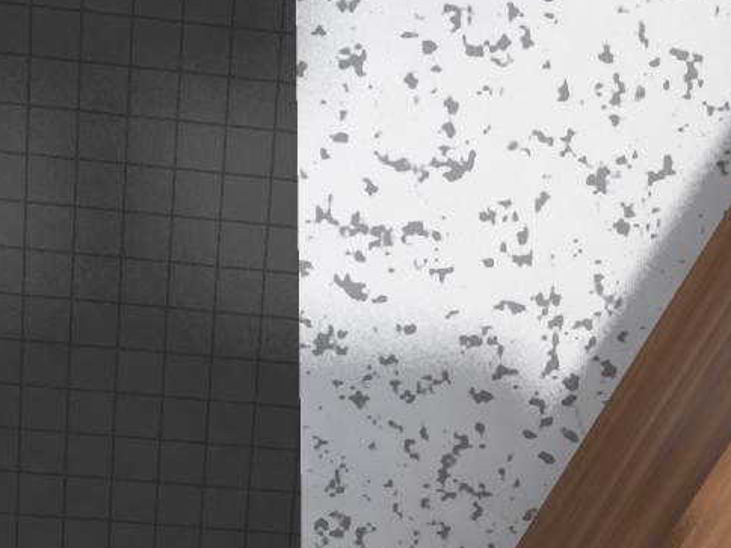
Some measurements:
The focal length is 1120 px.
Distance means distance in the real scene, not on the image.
what is distance between pixel column 210, row 272 and pixel column 2, row 240
Answer: Approx. 4 centimeters.
Is pixel column 180, row 224 at less than 42 centimeters from the camera?
Answer: Yes.
Give me the range from the camera to pixel column 95, row 107.
Answer: Approx. 21 centimeters.
Distance from pixel column 512, row 497 to pixel column 180, row 224?
Answer: Approx. 8 centimeters.
Give the 3D distance separating pixel column 629, row 171 and pixel column 95, row 107.
Answer: Approx. 10 centimeters.
